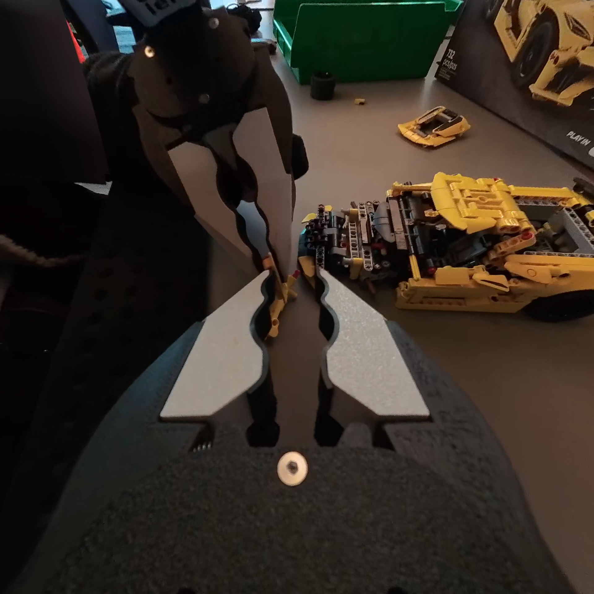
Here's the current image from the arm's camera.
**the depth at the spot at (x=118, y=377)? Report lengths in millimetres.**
163 mm

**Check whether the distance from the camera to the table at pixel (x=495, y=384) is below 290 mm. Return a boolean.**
true

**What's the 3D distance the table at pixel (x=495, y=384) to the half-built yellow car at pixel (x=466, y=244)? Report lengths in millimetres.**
113 mm

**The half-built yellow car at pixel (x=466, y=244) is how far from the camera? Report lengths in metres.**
0.213 m

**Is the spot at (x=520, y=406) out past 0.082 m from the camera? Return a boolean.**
true

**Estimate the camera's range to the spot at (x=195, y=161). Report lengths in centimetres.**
14.9 cm

